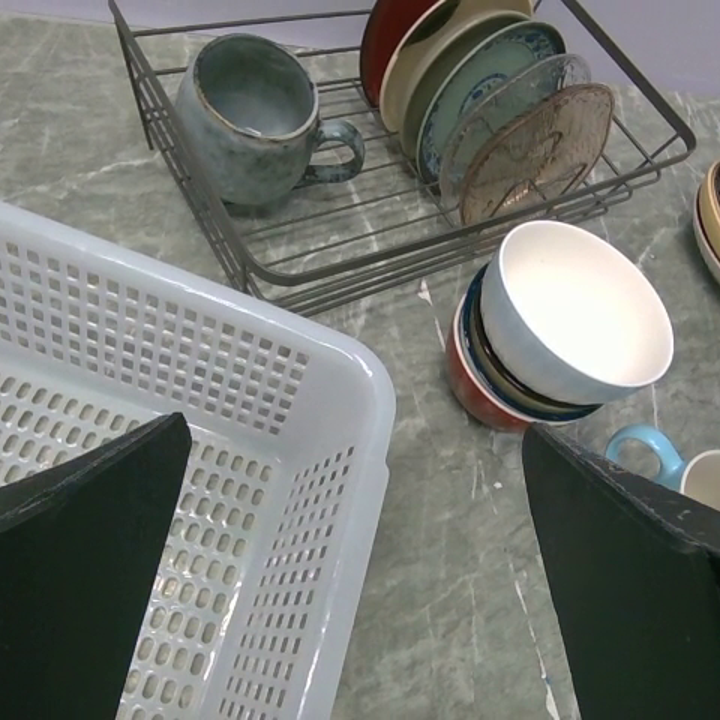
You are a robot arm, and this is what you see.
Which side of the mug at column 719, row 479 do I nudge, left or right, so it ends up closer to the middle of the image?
right

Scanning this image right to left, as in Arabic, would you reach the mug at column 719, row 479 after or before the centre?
before

